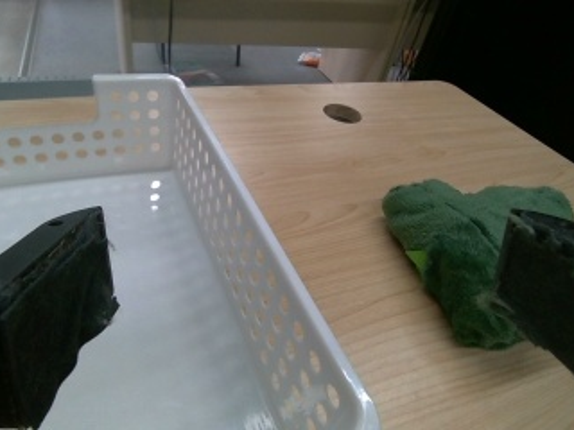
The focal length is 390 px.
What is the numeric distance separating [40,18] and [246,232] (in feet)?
9.41

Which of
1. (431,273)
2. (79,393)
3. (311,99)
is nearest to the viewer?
(79,393)

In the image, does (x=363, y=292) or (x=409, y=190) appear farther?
(x=409, y=190)

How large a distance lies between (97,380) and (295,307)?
118 millimetres

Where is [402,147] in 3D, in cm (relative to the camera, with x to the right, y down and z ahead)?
(13.3, -7.8, 45.8)

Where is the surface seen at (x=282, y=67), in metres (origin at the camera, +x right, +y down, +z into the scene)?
(-0.030, -0.892, 2.336)

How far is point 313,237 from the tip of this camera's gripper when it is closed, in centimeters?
20.3

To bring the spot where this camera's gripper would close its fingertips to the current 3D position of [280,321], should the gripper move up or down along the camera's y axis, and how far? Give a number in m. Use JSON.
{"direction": "down", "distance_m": 0.044}

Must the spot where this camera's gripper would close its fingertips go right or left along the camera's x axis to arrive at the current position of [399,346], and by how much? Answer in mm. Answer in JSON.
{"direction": "right", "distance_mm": 69}

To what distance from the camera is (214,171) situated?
24.6cm

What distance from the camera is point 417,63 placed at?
153.0 cm

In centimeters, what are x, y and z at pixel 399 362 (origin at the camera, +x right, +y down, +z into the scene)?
(6.9, 9.2, 24.5)

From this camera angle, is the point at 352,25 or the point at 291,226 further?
the point at 352,25

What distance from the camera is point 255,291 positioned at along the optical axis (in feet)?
0.69

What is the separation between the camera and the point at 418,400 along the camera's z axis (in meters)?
0.23

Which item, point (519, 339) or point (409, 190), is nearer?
point (519, 339)

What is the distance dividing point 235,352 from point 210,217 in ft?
0.29

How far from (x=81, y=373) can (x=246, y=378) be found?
0.292 ft

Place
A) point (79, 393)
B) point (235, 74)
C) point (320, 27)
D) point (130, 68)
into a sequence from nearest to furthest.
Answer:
point (79, 393) < point (130, 68) < point (320, 27) < point (235, 74)

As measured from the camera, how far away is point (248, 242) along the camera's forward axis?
0.685 ft

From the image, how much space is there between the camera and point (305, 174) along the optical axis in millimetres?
379

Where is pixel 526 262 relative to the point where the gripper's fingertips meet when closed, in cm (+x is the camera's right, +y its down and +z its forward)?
(4.5, 0.3, -3.2)

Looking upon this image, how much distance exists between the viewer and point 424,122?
0.52 metres

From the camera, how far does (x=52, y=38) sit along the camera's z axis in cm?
211.3

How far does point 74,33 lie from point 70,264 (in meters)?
2.72

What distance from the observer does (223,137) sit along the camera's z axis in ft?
1.32

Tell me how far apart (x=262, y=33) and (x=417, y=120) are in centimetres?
119.3
